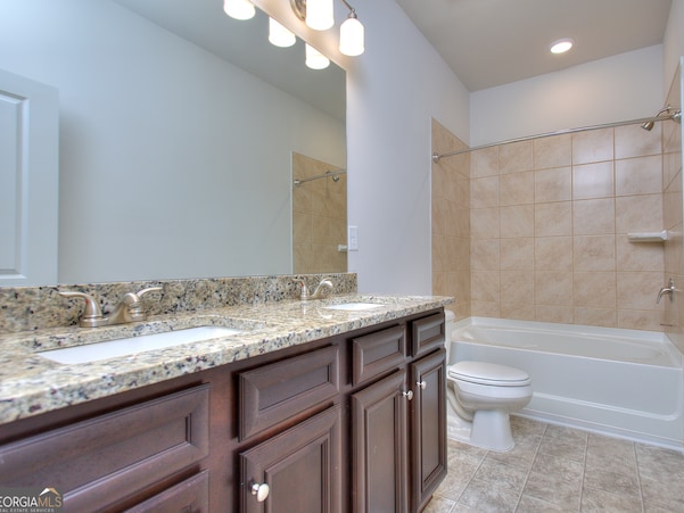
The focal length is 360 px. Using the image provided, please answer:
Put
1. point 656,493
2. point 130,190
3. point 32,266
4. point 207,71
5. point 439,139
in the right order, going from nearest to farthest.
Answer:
point 32,266
point 130,190
point 207,71
point 656,493
point 439,139

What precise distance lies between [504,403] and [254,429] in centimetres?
169

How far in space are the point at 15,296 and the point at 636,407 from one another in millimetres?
2877

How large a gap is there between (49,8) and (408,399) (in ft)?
5.07

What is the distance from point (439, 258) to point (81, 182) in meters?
2.32

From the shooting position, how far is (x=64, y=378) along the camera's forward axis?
484 millimetres

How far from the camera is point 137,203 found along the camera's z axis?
3.58 ft

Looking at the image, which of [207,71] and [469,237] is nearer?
[207,71]

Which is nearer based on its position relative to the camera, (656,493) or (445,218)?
(656,493)

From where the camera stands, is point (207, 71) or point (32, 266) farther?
point (207, 71)

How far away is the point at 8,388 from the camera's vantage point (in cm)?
44

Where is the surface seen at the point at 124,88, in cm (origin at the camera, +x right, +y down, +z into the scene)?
(-63, -49, 107)

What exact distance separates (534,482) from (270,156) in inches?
75.9

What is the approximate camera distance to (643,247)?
270 centimetres

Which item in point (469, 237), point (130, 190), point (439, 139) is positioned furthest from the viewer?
point (469, 237)

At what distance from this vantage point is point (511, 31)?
252 centimetres

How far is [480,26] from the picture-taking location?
247 cm

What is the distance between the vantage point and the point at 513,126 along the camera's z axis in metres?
3.23

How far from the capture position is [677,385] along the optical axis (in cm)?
196

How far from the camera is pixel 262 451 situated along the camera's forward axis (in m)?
0.74

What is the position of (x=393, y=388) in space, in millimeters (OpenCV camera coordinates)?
(171, 438, 1192)

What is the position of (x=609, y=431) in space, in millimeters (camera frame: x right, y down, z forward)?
(1611, 1054, 2131)

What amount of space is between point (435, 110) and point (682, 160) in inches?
61.0
